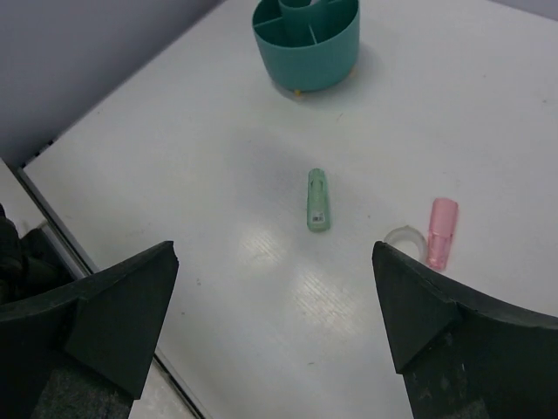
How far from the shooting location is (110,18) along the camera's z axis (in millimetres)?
589

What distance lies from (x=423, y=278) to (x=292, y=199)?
13.68 inches

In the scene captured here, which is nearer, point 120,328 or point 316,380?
point 120,328

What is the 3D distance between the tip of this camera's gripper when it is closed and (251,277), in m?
0.270

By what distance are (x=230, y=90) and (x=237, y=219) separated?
23.5 centimetres

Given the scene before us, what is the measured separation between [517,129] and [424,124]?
112 millimetres

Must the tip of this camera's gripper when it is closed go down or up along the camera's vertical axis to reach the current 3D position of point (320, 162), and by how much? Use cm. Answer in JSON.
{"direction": "up", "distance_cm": 7.9}

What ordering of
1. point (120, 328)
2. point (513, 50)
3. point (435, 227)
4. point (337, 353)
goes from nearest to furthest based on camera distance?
point (120, 328), point (337, 353), point (435, 227), point (513, 50)

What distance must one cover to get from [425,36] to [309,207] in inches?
13.64

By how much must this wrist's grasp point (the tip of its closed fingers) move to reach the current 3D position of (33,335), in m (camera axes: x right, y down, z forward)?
(-0.044, 0.006, -0.083)

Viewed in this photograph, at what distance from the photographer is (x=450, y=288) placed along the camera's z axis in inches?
3.64

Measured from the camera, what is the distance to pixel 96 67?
24.21 inches

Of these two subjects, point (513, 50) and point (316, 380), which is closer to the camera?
point (316, 380)

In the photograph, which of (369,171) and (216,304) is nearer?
(216,304)

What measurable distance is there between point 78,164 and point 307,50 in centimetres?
40.2

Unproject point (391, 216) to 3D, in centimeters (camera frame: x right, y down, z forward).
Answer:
(12.5, 1.1, 41.0)

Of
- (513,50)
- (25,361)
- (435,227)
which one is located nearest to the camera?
(25,361)

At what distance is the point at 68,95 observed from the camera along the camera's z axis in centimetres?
60.6

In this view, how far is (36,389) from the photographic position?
0.069m

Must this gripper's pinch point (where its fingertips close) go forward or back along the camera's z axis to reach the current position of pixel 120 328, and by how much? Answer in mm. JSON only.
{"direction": "back", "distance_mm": 49}

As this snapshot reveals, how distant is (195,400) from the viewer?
1.175 feet

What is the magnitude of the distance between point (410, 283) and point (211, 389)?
33.1 cm

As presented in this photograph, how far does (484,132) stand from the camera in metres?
0.436

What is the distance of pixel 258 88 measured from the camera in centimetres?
54.7

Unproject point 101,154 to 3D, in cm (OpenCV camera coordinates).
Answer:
(-29.9, -8.6, 54.9)

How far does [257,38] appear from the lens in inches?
18.34

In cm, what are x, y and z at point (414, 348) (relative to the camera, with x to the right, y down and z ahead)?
(3.8, 4.2, 10.0)
